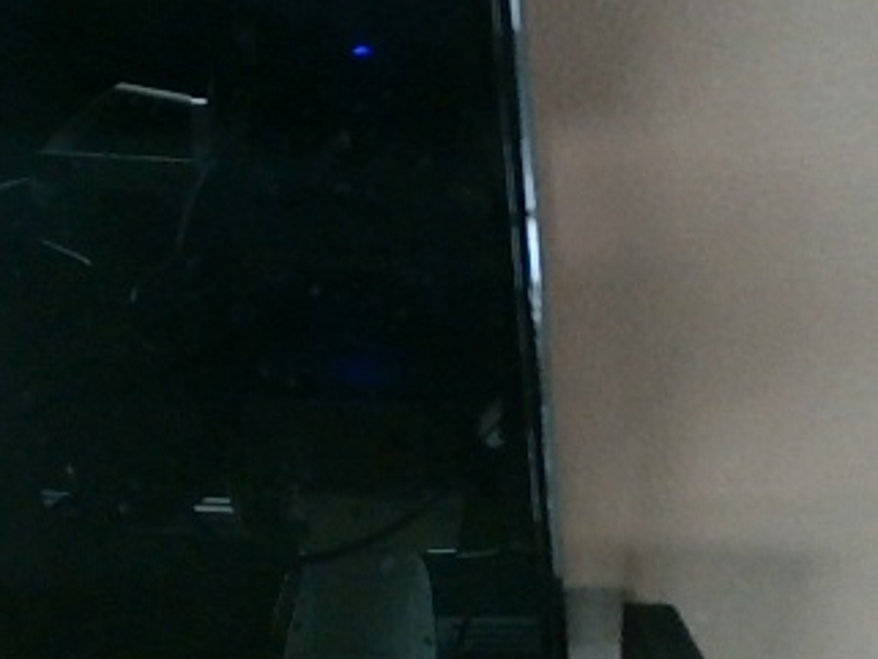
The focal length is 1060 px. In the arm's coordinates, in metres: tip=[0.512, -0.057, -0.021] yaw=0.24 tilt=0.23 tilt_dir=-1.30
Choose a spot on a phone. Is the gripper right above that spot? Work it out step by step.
Phone: pixel (184, 108)
Where the gripper would land: (320, 627)
Error right in the picture ≈ -0.010 m
Error up in the picture ≈ 0.088 m
Picture right, in the arm's axes = (cos(yaw), sin(yaw)) = (cos(0.24), sin(0.24)) = (0.971, 0.238)
Picture up, in the arm's axes = (-sin(yaw), cos(yaw)) = (-0.238, 0.971)
Move = error right × picture right + error up × picture up = -0.010 × (0.971, 0.238) + 0.088 × (-0.238, 0.971) = (-0.031, 0.083) m
New position = tip + move = (0.512, -0.057) + (-0.031, 0.083) = (0.481, 0.026) m
Distance to move = √((-0.031)² + 0.083²) = 0.089 m
Lined up (within 0.02 m)? 0.089 ≥ 0.02, so no
